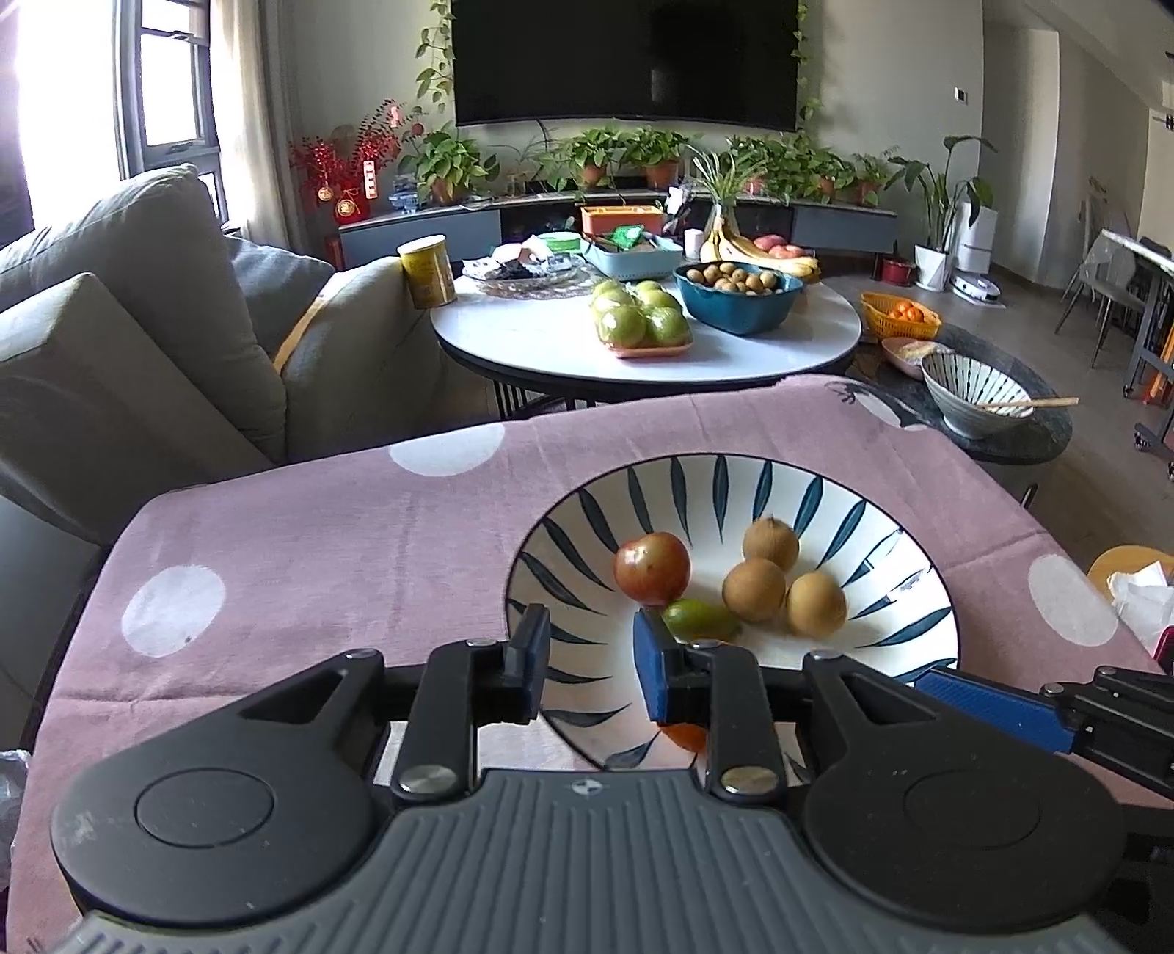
> will need to grip the red tomato at column 651, row 567, how wide is it
A rough figure will do. Use a full sentence.
Side to side, the width of the red tomato at column 651, row 567 is about 3 cm.
> Which has more distance from the camera: the small green fruit at column 701, row 618 or the grey sofa at column 133, row 346? Use a full sentence.
Of the grey sofa at column 133, row 346 and the small green fruit at column 701, row 618, the more distant from the viewpoint is the grey sofa.
> how far away is the round table at column 558, row 346 from the camera in this shot
A rough figure will do. Use a full sentence.
The z-distance from the camera to the round table at column 558, row 346 is 72 cm.
